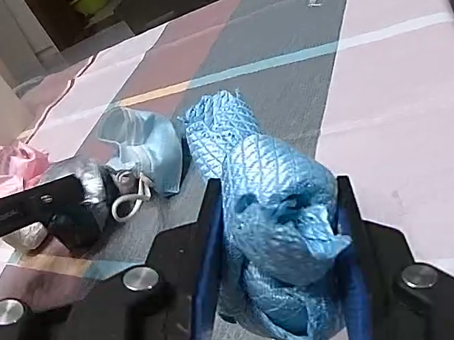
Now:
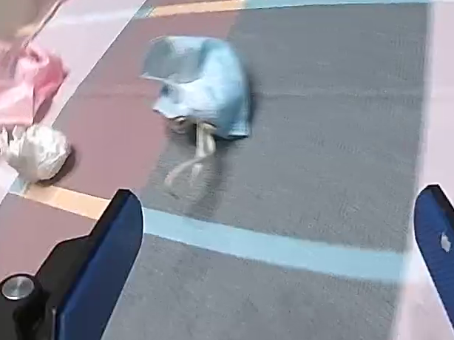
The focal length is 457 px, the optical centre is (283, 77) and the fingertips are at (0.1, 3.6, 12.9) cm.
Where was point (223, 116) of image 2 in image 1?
[160, 173]
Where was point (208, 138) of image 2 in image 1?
[147, 189]
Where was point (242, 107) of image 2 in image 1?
[178, 169]
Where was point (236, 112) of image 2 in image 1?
[172, 172]
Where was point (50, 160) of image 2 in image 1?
[33, 232]
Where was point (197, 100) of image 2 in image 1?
[140, 159]
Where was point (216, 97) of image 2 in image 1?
[156, 158]
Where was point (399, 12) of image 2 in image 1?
[313, 65]
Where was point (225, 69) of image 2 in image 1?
[166, 136]
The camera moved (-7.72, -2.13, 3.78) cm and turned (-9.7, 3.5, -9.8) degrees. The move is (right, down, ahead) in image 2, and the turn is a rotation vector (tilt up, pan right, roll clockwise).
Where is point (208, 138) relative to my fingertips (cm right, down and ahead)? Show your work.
In image 1: (147, 189)
Lens distortion: too large to triangulate
Estimated depth ≈ 27.1 cm
Right of the camera = (x − centre x) × depth ÷ focal length = (208 − 283) × 27.1 ÷ 457 = -4.4 cm
Down from the camera = (y − centre y) × depth ÷ focal length = (138 − 77) × 27.1 ÷ 457 = 3.6 cm
Offset = (right, down, depth) − fingertips = (-4.4, 3.6, 27.1) − (0.1, 3.6, 12.9) = (-4.5, 0.0, 14.2) cm
Would the fingertips close on that exact spot? no
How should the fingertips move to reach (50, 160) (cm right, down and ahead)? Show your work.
In image 1: (33, 232)
Lens distortion: too large to triangulate
Estimated depth ≈ 27.6 cm
Right of the camera ≈ -15.7 cm
Down from the camera ≈ 5.6 cm
Offset = (right, down, depth) − fingertips = (-15.7, 5.6, 27.6) − (0.1, 3.6, 12.9) = (-15.8, 2.0, 14.7) cm
Would the fingertips close on that exact spot? no
